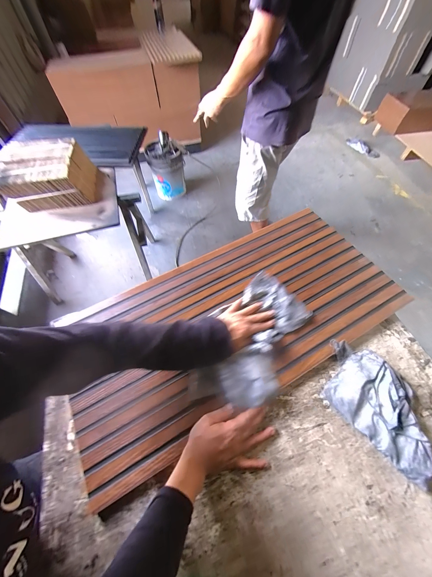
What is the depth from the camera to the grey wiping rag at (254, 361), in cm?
46.4
